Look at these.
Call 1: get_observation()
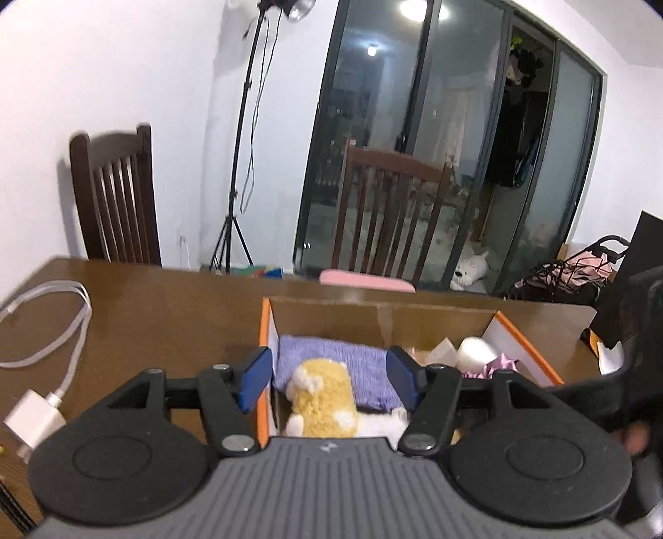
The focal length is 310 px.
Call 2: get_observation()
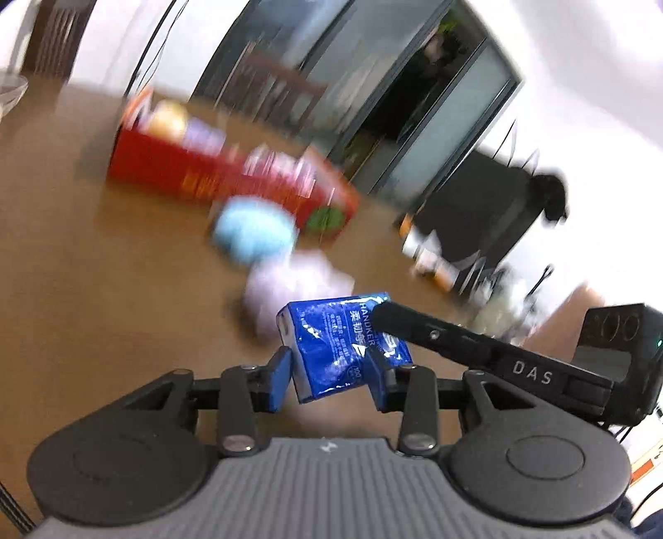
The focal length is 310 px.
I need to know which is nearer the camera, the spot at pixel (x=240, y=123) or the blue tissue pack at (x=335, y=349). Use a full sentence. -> Comparing how far the spot at pixel (x=240, y=123) and the blue tissue pack at (x=335, y=349) are from the camera, the nearer is the blue tissue pack at (x=335, y=349).
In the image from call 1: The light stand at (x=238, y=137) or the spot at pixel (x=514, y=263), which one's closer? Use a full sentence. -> Depth-wise, of the spot at pixel (x=514, y=263) and the light stand at (x=238, y=137), the nearer is the light stand at (x=238, y=137).
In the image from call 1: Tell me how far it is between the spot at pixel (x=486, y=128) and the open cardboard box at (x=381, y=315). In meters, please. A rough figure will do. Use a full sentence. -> The estimated distance from the open cardboard box at (x=381, y=315) to the spot at pixel (x=486, y=128) is 2.0 metres.
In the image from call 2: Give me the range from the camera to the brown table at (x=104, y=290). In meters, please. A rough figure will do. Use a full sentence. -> In camera coordinates, the brown table at (x=104, y=290) has a depth of 0.2 metres.
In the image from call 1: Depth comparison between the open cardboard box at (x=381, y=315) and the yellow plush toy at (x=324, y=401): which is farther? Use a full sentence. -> Of the open cardboard box at (x=381, y=315) and the yellow plush toy at (x=324, y=401), the one sitting further away is the open cardboard box.
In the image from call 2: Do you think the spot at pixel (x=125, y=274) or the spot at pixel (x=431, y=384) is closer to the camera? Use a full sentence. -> Weighing the spot at pixel (x=125, y=274) against the spot at pixel (x=431, y=384) for camera distance, the nearer is the spot at pixel (x=431, y=384).
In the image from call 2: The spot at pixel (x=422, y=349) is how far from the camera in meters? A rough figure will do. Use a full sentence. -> From where the picture was taken, the spot at pixel (x=422, y=349) is about 0.4 metres away.
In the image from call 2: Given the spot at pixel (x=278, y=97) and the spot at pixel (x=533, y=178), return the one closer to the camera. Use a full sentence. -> From the camera's viewpoint, the closer of the spot at pixel (x=278, y=97) and the spot at pixel (x=533, y=178) is the spot at pixel (x=533, y=178).
